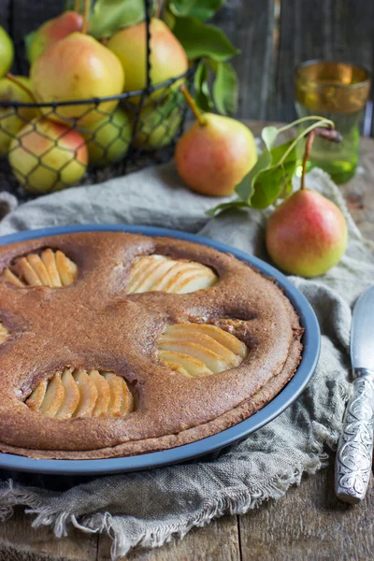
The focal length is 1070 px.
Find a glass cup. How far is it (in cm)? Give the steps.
Location: (336, 106)
Edges: (327, 61), (341, 182)
Apparent size = √((341 − 327)² + (182 − 61)²) = 122 px
Actual size ≈ 10.8 cm
Distance = focal length × actual size / apparent size = 1070 × 10.8 / 122 = 94.7 cm
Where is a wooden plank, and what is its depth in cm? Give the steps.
Location: (191, 544)
Edges: (97, 557), (237, 539)
Apparent size = √((237 − 97)² + (557 − 539)²) = 141 px
Actual size ≈ 7.9 cm
Distance = focal length × actual size / apparent size = 1070 × 7.9 / 141 = 60.0 cm
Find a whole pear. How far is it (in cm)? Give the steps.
Location: (77, 79)
Edges: (31, 76), (123, 81)
Apparent size = √((123 − 31)² + (81 − 76)²) = 92 px
Actual size ≈ 7.3 cm
Distance = focal length × actual size / apparent size = 1070 × 7.3 / 92 = 84.9 cm
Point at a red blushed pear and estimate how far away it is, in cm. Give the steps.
Location: (307, 233)
Edges: (303, 276), (312, 136)
Apparent size = √((312 − 303)² + (276 − 136)²) = 140 px
Actual size ≈ 10.5 cm
Distance = focal length × actual size / apparent size = 1070 × 10.5 / 140 = 80.2 cm
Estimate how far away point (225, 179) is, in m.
0.879
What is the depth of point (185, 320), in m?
0.682
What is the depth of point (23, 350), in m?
0.649
